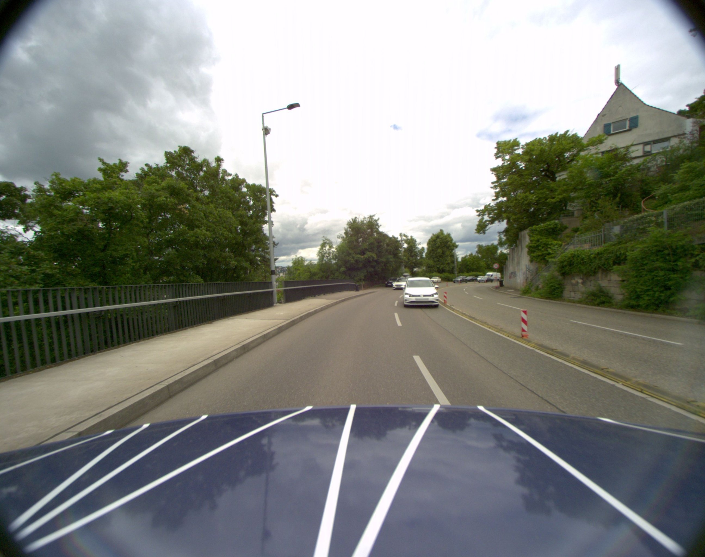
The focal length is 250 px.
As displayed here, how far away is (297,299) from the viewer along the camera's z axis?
15765 millimetres

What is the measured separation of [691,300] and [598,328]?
3218 mm

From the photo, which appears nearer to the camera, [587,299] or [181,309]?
[181,309]

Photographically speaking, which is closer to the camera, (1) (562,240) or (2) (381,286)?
(1) (562,240)

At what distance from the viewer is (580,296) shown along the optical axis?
498 inches

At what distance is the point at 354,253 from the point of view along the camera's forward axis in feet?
111

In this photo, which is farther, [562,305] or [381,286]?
[381,286]

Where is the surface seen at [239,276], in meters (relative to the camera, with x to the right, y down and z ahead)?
(-7.56, -0.32, 16.34)

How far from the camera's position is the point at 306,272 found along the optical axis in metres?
33.3

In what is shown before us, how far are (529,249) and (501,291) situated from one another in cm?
580

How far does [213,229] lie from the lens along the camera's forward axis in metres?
11.6

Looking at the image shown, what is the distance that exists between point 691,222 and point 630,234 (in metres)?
2.06

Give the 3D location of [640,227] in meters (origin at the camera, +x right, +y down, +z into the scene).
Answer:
(11.37, -2.13, 9.82)

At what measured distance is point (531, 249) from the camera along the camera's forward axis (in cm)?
2012

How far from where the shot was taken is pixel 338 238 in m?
45.4

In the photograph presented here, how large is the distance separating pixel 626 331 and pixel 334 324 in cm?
902

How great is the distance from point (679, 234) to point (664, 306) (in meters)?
2.50

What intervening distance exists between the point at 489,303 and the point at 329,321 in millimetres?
11351

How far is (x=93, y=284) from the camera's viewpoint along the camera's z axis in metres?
7.59

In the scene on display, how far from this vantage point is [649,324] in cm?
843

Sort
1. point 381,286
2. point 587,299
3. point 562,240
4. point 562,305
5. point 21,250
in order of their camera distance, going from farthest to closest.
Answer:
point 381,286 → point 562,240 → point 562,305 → point 587,299 → point 21,250

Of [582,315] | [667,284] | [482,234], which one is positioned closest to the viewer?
[667,284]

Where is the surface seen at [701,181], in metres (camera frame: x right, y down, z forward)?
(16.14, -4.62, 11.49)
